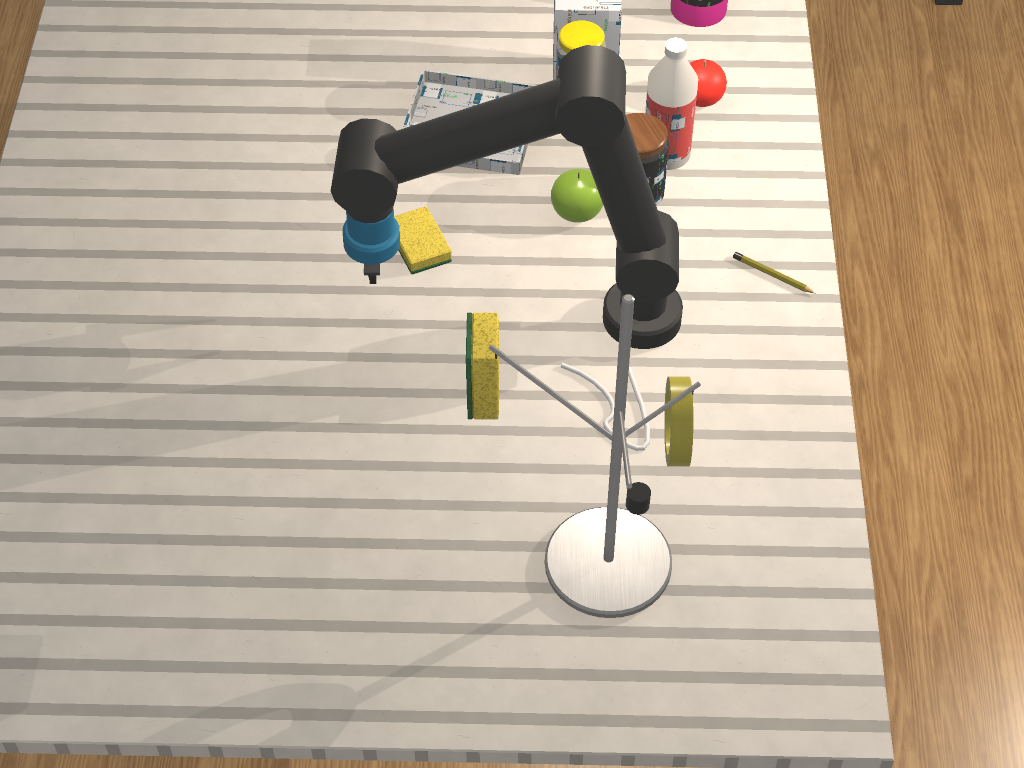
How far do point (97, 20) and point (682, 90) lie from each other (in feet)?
3.100

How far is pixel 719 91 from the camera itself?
2.645 metres

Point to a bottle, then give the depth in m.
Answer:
(674, 100), 2.497 m

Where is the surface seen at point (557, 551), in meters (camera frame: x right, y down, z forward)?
(0.055, 0.202, 2.184)

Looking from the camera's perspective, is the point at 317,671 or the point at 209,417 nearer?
the point at 317,671

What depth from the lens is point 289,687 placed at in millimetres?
2086

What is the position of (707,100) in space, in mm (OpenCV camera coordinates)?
(286, -415, 2648)

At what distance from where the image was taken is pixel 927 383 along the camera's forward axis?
3.210m

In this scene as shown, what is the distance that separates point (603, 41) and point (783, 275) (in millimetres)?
424

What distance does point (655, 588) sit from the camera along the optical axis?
7.060ft

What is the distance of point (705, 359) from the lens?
2.386m

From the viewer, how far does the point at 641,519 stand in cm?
221.3

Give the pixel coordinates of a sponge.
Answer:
(482, 366)

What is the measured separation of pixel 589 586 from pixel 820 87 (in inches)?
71.94

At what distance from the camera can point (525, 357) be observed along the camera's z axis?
2.389 m

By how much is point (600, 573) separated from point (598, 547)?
37 millimetres

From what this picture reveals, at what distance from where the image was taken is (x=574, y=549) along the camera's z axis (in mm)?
2186

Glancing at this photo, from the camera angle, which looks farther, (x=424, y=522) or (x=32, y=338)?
(x=32, y=338)

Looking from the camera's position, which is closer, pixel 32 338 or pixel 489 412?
pixel 489 412
